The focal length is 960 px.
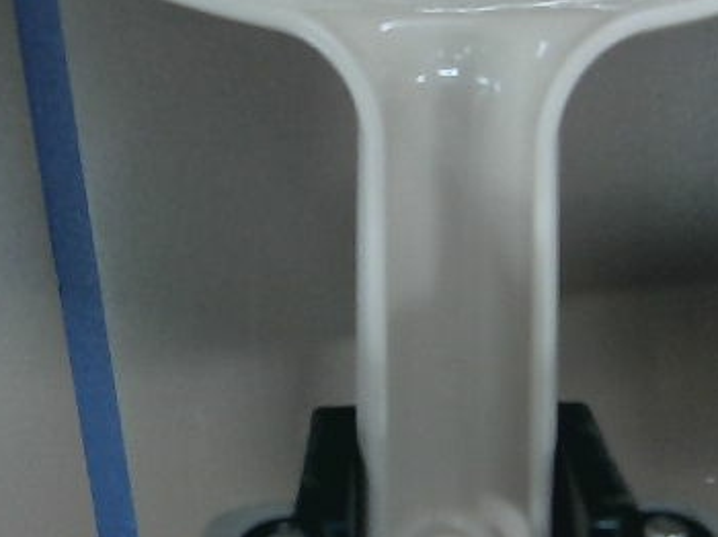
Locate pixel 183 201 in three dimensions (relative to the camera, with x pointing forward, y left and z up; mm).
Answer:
(214, 39, 15)

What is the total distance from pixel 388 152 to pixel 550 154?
0.026m

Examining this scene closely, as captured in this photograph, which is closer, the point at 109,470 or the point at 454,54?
the point at 454,54

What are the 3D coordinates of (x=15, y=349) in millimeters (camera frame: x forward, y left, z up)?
(224, 79, -18)

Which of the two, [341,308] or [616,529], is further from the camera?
[341,308]

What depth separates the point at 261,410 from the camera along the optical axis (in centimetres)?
22.4

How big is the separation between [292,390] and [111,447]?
0.147 ft

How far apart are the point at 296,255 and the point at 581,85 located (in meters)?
0.073

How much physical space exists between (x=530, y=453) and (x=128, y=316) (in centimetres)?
10.6

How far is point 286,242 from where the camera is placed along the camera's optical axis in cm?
21.5

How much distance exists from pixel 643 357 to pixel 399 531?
0.086m

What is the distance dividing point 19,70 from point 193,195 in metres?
0.046

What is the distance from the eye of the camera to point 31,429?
0.748 feet

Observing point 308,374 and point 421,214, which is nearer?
point 421,214

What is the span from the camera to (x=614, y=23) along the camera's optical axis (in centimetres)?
15.3

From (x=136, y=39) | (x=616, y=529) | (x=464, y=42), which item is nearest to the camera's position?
(x=616, y=529)

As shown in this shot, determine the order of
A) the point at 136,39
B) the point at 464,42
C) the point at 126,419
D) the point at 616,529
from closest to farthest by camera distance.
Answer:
the point at 616,529 → the point at 464,42 → the point at 136,39 → the point at 126,419

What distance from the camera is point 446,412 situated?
15.7cm

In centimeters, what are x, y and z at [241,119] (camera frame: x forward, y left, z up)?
(20.9, 2.6, 3.3)

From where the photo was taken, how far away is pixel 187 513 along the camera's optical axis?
0.758ft

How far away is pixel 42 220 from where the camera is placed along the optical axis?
0.216 m

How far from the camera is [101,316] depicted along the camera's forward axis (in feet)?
0.725

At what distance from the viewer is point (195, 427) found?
0.741 ft
